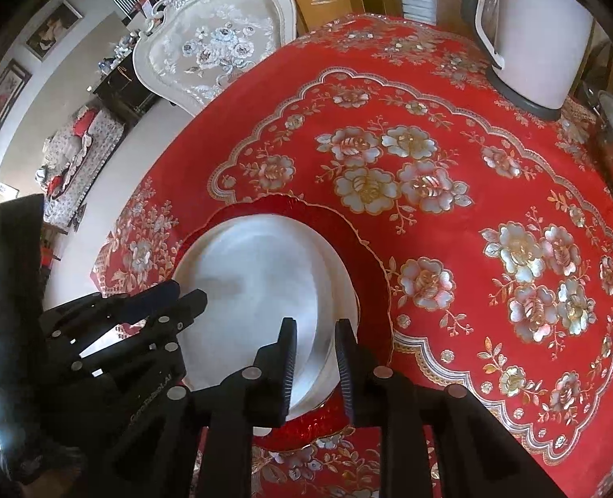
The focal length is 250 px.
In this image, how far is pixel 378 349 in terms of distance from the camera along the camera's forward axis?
141 mm

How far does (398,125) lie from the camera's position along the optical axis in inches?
9.67

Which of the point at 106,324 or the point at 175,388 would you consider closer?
the point at 175,388

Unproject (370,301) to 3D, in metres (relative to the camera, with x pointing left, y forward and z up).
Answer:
(-0.040, 0.149, -0.033)

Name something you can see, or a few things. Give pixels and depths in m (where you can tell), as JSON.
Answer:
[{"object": "ornate white chair", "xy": [215, 52]}, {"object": "cream plate", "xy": [347, 307]}, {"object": "white kettle", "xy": [536, 44]}, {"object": "white plate", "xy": [256, 290], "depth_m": 0.166}]

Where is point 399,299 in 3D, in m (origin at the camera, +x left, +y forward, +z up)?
(-0.076, 0.191, -0.041)

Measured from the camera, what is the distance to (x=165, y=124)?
191.9 cm

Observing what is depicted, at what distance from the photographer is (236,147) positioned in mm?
306

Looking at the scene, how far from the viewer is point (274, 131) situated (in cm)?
29.5

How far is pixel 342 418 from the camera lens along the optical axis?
13.0 cm

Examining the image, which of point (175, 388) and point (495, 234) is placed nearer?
point (175, 388)

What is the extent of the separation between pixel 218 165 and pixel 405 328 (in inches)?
11.47

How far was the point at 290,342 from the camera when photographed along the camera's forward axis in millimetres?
100

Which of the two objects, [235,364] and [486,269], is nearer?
[235,364]

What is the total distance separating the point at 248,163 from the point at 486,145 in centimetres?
28.3

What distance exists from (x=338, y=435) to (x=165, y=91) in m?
0.868

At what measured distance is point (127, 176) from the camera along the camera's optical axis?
1.857 metres

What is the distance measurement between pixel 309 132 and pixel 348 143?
0.176 ft
